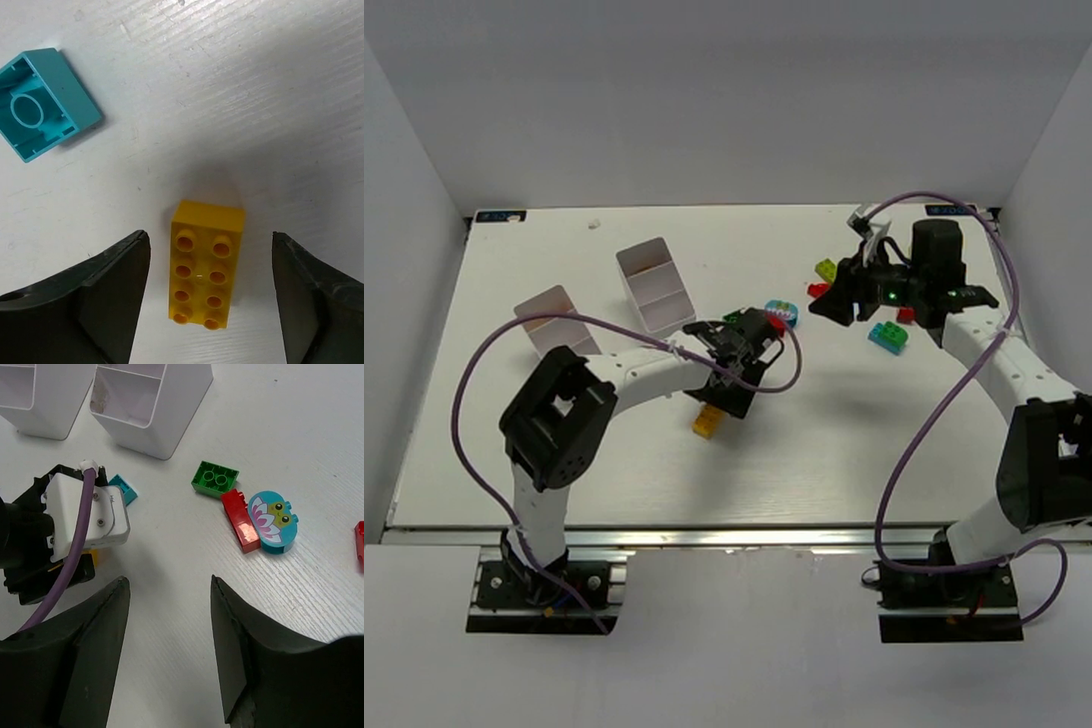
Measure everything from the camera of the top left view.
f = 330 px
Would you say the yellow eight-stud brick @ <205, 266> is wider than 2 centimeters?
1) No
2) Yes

2)

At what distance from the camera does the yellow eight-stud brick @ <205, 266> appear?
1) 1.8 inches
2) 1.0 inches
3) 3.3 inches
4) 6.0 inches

4)

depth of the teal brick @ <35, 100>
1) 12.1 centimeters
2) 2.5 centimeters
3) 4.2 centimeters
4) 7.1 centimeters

1)

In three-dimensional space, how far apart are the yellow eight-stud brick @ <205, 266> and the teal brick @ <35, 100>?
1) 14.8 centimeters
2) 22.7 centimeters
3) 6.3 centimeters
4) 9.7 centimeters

4)

